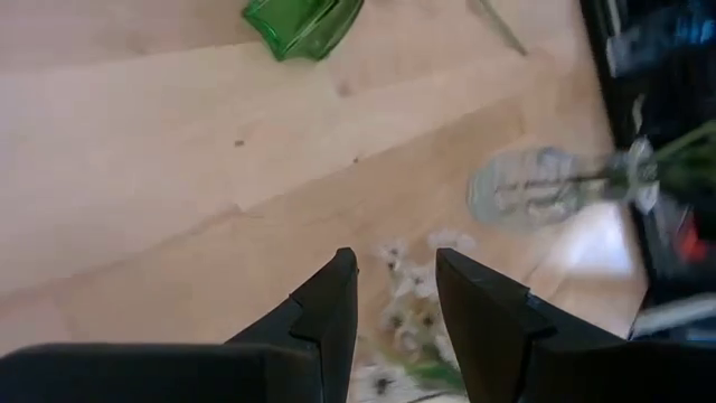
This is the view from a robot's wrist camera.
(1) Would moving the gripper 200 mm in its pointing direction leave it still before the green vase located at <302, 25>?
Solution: no
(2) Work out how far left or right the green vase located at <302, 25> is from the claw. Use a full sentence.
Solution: I need to move sideways to line up with the green vase located at <302, 25>, and the move is 46 mm to the left.
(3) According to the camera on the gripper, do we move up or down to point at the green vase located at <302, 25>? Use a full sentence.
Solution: To line up on the green vase located at <302, 25>, the camera view shows the gripper should go up.
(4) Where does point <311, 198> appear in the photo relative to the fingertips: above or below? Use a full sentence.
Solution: In the photo, point <311, 198> is above the fingertips.
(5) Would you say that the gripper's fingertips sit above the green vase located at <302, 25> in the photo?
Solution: No.
